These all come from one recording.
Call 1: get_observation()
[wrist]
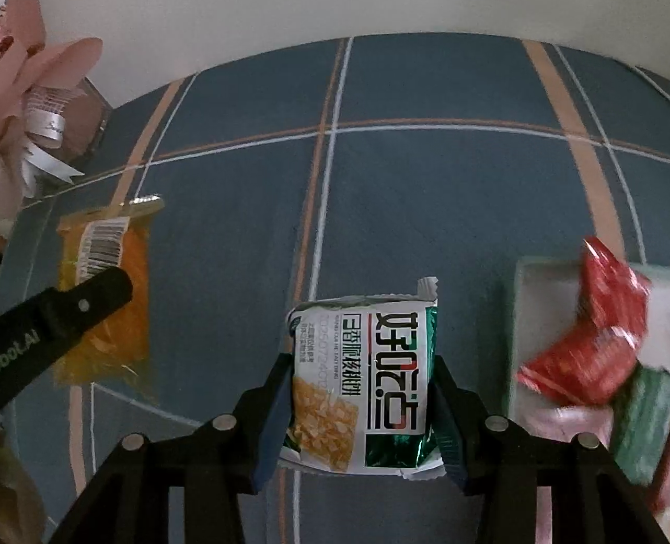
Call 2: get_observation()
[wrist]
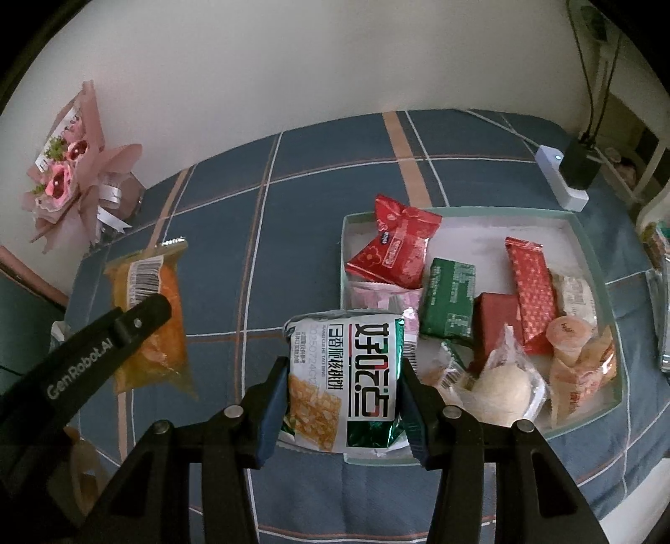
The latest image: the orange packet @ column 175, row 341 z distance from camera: 13.8 cm.
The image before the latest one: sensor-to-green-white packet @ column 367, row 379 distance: 10.0 cm.
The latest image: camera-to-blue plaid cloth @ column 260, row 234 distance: 31.2 cm.
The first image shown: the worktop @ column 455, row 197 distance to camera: 19.7 cm.
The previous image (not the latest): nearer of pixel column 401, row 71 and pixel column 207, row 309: Pixel column 207, row 309.
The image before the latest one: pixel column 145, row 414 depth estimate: 19.6 cm.
